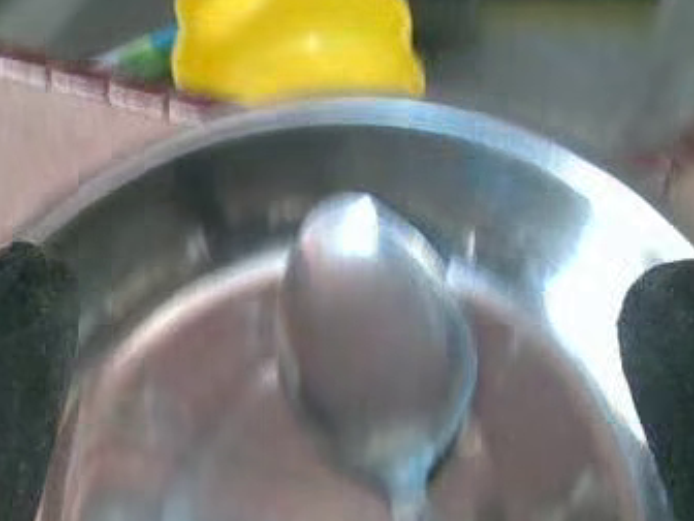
Is point (100, 139) nearer to the point the photo was taken from than the spoon @ (372, 342)? (Y/N) N
From where this photo was taken, how far away is point (339, 389) in mm? 160 millimeters
closest to cam between point (9, 317) and point (65, 230)? point (9, 317)
What depth does the camera see point (321, 495) at in mm? 155 millimeters
At what distance from the camera does point (110, 346) appear in mm? 171 millimeters
Please tell me the depth of point (690, 87) as seen from the camera. I need it in mm. 370 millimeters
Distance between the spoon @ (372, 342) and point (110, 346) please
I need it in mm. 55 millimeters
